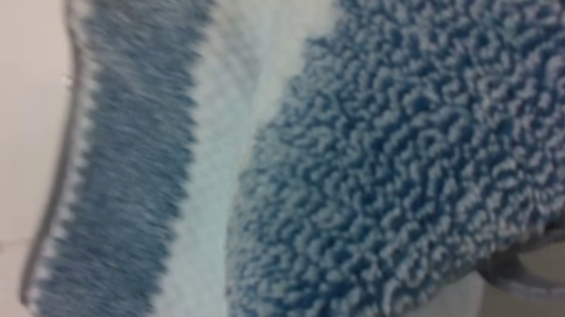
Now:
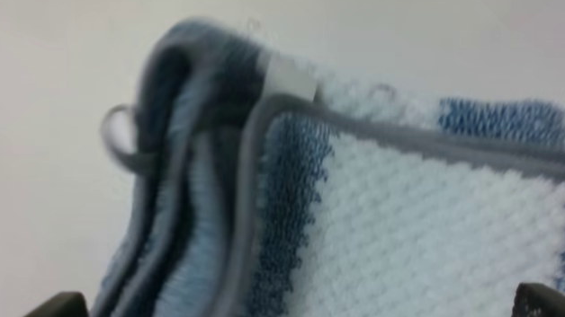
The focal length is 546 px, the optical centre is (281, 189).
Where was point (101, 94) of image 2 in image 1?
out of view
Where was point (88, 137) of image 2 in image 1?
out of view
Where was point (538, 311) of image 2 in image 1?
on the gripper
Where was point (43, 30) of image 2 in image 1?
out of view
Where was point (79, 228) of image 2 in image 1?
out of view
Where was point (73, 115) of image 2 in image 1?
out of view
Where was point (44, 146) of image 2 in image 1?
out of view
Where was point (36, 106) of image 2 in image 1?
out of view
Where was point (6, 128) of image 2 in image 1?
out of view
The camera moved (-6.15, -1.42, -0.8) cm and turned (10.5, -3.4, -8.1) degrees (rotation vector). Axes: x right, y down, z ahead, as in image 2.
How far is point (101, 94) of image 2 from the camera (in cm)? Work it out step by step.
Same point in image 1: out of view, so can't triangulate
Depth by eye ≈ 30.0 cm
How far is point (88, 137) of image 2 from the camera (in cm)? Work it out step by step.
Same point in image 1: out of view, so can't triangulate
Depth by eye ≈ 29.8 cm
